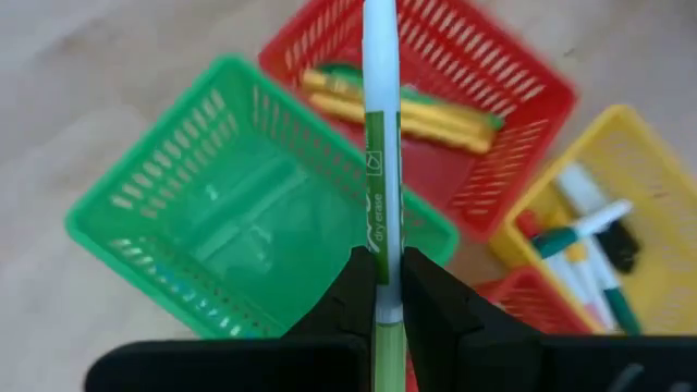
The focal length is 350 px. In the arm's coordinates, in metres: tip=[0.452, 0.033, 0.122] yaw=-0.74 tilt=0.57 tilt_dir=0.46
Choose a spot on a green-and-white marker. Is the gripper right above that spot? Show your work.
Green-and-white marker: pixel (380, 163)
Spot straight below the gripper: (328, 263)
Offset right in the picture ~ -0.008 m (as if seen from straight overhead; perspective puts the point's pixel right of the landing spot)
Offset up in the picture ~ 0.025 m
Picture right, in the arm's axes = (cos(yaw), sin(yaw)) = (cos(-0.74), sin(-0.74)) = (0.738, -0.674)
Picture up, in the arm's axes = (-sin(yaw), cos(yaw)) = (0.674, 0.738)
Move = offset right * picture right + offset up * picture up = -0.008 * (0.738, -0.674) + 0.025 * (0.674, 0.738) = (0.011, 0.024) m
Target = tip + move = (0.452, 0.033) + (0.011, 0.024) = (0.463, 0.057) m
Length of the move = sqrt(0.011**2 + 0.024**2) = 0.026 m
Lined up (within 0.02 m)? 0.026 >= 0.02, so no
